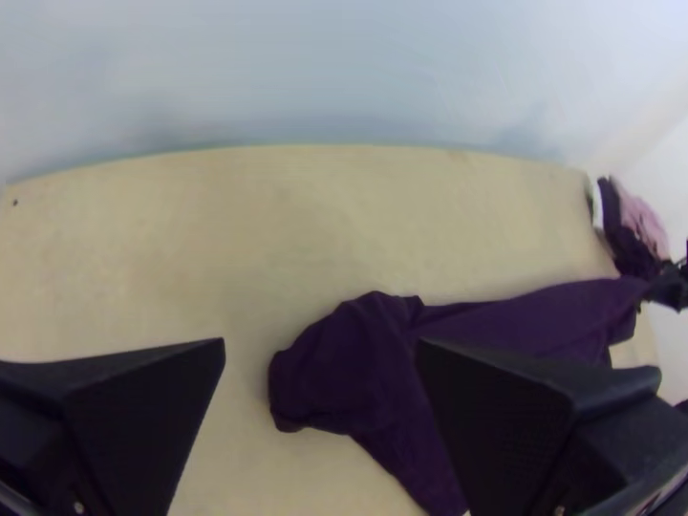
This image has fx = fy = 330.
- t-shirt position in the image: 353,363
- range to point 414,287: 33 centimetres
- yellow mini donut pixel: No yellow mini donut visible
- point 96,398 camera range: 4 centimetres
